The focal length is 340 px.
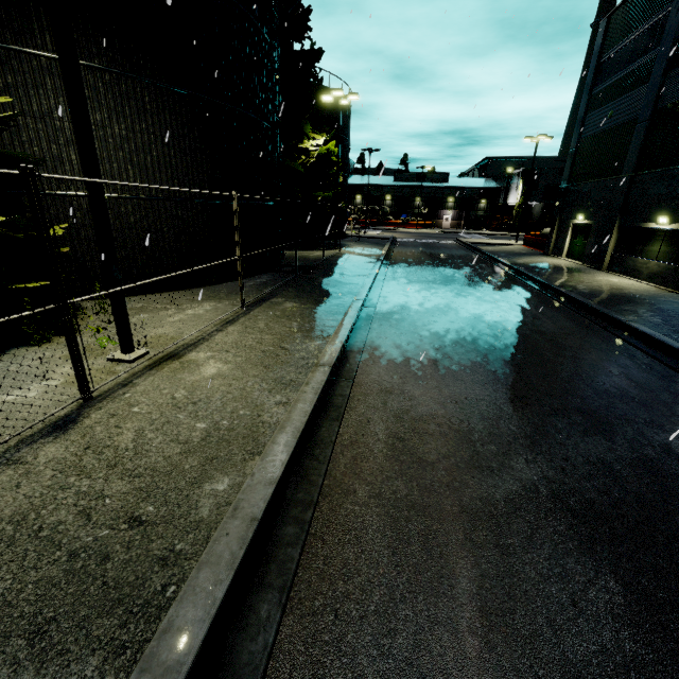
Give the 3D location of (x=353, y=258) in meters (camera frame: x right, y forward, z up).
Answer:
(0.94, 22.33, 5.34)

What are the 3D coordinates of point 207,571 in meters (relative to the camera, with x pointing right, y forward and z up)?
(-1.02, 2.62, -1.79)

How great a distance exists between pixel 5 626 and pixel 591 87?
34.5 metres

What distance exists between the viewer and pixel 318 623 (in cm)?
257

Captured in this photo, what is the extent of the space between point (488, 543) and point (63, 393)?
6.18m

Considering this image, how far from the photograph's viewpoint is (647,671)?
2373mm

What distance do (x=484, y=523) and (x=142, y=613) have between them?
10.4ft

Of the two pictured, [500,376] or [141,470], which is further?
[500,376]

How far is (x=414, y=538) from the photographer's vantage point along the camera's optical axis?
327 centimetres

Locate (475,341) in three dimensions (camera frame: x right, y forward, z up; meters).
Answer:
(3.39, 8.45, -0.04)

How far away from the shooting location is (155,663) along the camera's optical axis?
6.84ft

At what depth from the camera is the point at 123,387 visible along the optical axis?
5.52m

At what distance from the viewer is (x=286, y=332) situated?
866 cm

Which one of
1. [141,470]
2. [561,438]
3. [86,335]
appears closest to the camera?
[141,470]

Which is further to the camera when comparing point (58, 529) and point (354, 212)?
point (354, 212)

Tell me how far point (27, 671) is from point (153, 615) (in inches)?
31.2

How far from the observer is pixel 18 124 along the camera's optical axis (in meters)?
8.34

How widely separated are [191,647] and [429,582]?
6.08 feet

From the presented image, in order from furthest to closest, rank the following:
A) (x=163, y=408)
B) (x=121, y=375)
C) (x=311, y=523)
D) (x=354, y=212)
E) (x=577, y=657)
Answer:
1. (x=354, y=212)
2. (x=121, y=375)
3. (x=163, y=408)
4. (x=311, y=523)
5. (x=577, y=657)

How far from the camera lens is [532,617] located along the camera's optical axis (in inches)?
105

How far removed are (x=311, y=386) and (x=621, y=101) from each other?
87.6ft

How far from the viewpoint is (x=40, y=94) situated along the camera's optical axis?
8367 mm

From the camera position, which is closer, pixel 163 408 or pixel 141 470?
pixel 141 470
